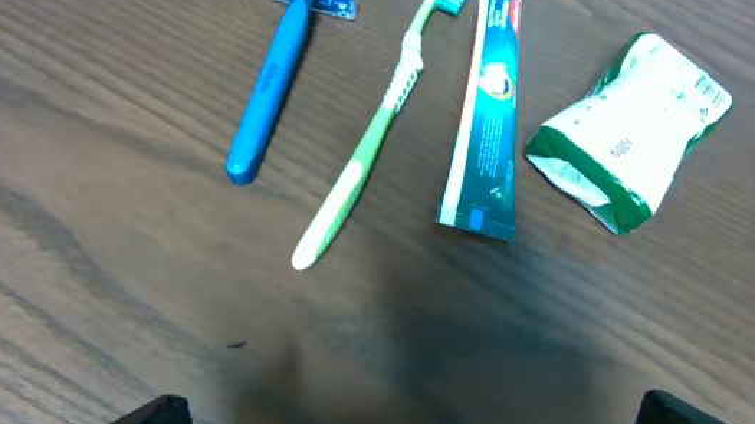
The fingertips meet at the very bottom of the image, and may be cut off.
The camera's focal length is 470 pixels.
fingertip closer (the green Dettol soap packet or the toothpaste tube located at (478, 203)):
toothpaste tube
